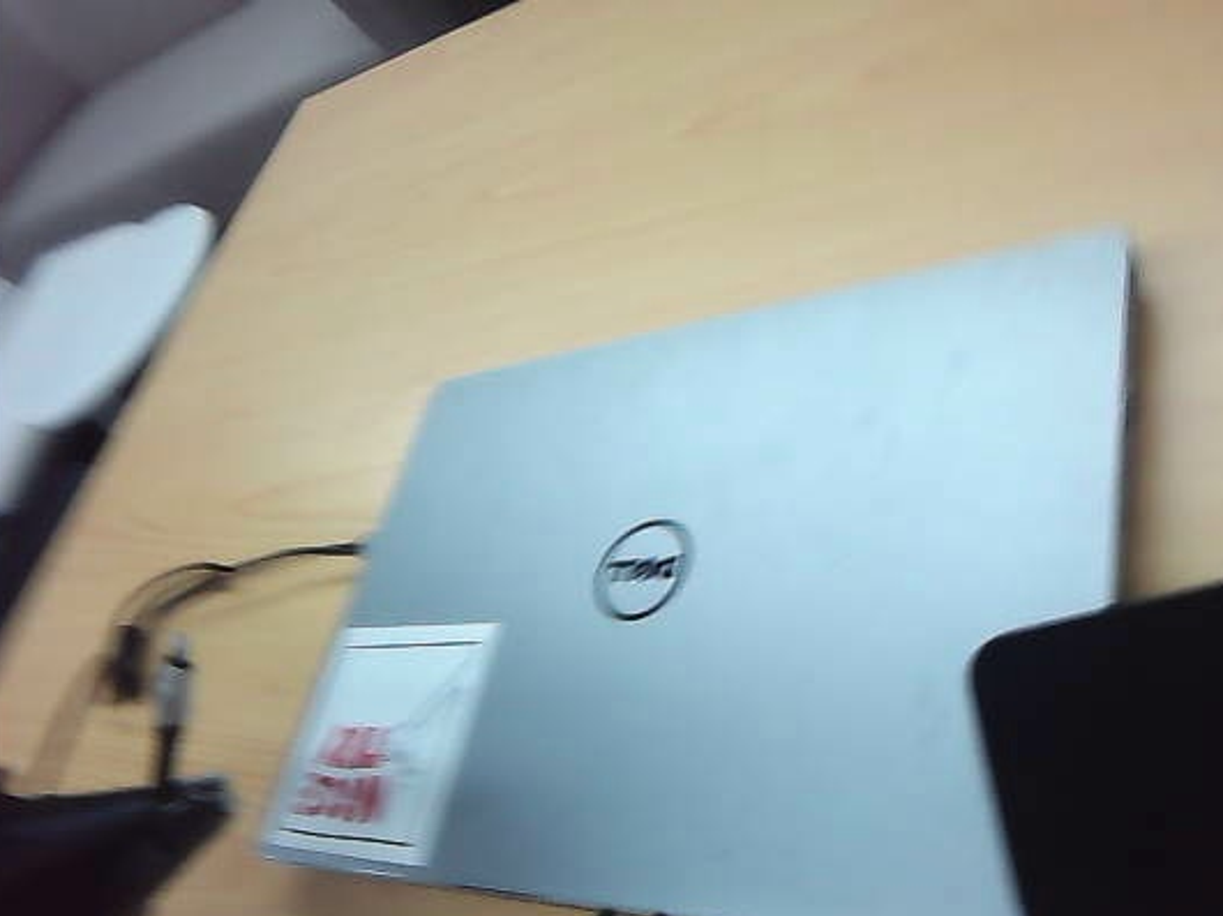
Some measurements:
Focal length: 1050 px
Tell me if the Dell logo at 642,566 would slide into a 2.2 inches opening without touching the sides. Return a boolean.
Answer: true
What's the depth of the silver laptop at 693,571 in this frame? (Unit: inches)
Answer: 14.0 inches
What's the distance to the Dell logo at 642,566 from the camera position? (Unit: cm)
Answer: 37.0 centimeters
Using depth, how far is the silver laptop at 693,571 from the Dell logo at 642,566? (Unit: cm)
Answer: 2.3 centimeters
